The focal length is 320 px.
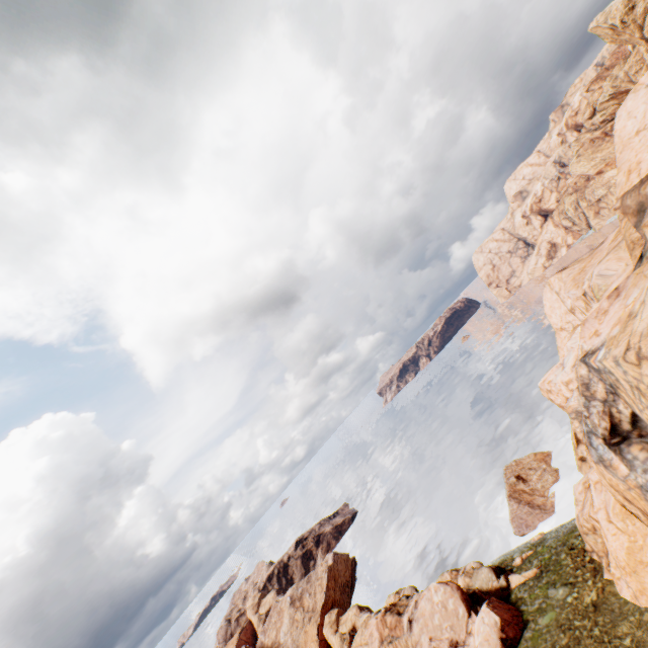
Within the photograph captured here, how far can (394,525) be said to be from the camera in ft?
251

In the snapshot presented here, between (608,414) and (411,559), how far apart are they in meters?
60.5

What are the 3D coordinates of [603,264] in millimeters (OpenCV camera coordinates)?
(23856, -5047, 27609)

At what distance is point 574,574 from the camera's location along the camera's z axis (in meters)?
29.5

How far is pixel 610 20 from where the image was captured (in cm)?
7762

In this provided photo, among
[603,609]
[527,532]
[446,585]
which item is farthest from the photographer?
[527,532]

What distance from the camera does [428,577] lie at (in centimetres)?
5197

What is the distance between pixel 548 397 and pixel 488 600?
24019mm

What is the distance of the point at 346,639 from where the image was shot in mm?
50625

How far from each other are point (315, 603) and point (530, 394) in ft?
206

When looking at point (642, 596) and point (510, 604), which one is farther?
point (510, 604)

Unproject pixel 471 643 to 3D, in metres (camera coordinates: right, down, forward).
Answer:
(13.53, 29.35, 29.77)

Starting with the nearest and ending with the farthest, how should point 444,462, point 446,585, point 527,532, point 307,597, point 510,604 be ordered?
point 510,604, point 446,585, point 527,532, point 307,597, point 444,462

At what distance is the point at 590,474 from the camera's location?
27.2m

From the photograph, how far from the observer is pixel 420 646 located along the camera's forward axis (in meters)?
32.4

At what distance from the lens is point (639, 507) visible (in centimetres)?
1709

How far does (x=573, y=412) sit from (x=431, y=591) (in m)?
30.2

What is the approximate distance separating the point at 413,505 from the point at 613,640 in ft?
192

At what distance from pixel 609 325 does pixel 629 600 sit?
24.4 metres

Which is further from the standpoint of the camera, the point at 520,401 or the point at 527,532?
the point at 520,401

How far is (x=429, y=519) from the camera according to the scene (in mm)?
65188

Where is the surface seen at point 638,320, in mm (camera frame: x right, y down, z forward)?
(11227, -127, 11570)

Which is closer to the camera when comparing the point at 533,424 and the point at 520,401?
the point at 533,424
